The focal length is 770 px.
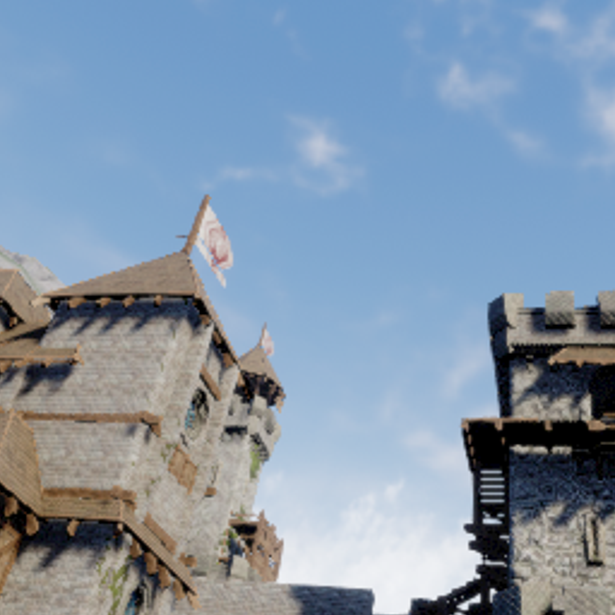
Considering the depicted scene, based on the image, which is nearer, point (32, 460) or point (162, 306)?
point (32, 460)

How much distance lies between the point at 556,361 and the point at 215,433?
1569cm

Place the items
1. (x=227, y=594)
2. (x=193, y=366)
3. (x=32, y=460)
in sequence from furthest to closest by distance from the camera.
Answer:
(x=227, y=594) > (x=193, y=366) > (x=32, y=460)

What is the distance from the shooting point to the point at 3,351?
32.4 meters

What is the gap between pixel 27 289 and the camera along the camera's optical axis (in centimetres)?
3837

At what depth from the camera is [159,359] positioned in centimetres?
3038

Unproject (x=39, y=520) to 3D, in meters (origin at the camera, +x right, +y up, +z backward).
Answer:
(-8.67, -6.75, -27.34)

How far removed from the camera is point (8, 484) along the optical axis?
25735 mm

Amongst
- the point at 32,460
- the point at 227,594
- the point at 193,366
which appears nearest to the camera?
the point at 32,460

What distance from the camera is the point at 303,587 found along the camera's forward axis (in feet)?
132

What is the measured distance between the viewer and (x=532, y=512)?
32.0m

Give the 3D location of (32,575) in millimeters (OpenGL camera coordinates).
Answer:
(-8499, -8174, -26383)

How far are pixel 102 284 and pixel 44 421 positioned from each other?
6.56 meters

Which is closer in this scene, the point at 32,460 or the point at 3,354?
the point at 32,460

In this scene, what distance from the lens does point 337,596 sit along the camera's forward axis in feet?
130

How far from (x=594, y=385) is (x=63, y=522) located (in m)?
23.1

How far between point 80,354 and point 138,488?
6.25 m

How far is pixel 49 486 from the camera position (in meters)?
28.2

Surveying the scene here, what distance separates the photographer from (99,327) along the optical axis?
32.2 metres

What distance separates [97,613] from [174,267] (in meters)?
14.7

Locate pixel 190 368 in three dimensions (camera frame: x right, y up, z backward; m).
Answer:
(-4.40, -2.16, -31.11)

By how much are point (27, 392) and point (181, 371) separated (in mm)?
5795
